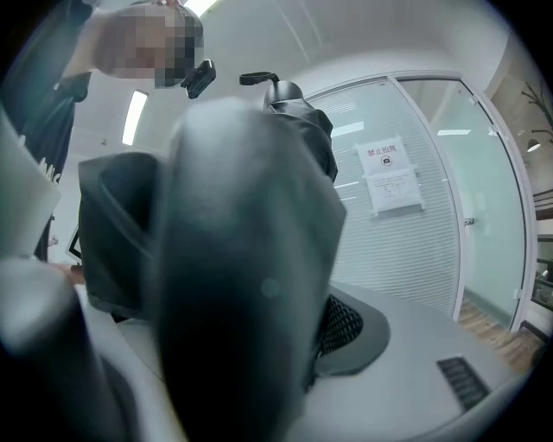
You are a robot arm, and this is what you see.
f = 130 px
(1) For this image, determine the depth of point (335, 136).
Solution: I'd estimate 77.1 centimetres.
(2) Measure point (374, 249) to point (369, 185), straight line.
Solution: Roughly 37.0 centimetres.
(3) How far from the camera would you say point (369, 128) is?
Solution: The depth is 65.1 centimetres.
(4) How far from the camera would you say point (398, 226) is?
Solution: It's about 56.2 centimetres away.
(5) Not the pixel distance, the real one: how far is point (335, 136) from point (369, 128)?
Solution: My estimate is 23.5 centimetres.
